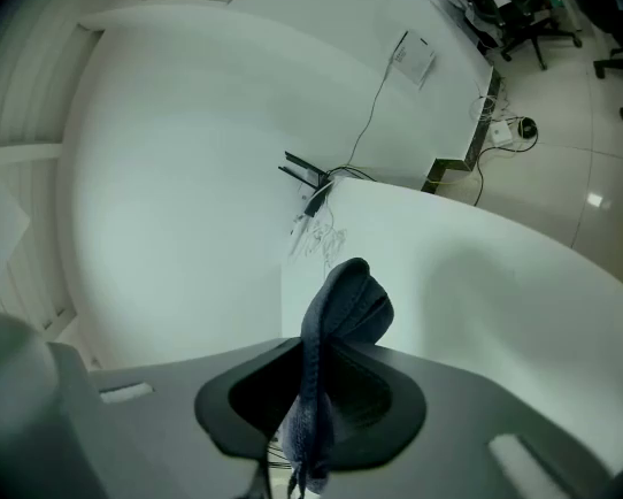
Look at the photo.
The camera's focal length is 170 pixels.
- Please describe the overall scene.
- A wide-angle camera looks past a gripper holding a dark bluish cloth in front of a white surface and pale walls. A black device with antenna-like prongs and trailing cables sits beyond the cloth. Office chairs stand on a shiny tiled floor in the upper right.
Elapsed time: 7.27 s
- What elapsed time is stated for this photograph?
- 7.27 s
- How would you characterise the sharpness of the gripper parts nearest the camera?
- Somewhat blurred.
- Does the dark cloth @ [347, 304] fall at a range of less than 5 centimetres from the camera?
- No
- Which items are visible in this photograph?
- A dark bluish cloth, gripper parts, a white surface, a black device with antenna-like prongs, cables, a sheet of paper and office chairs are visible.
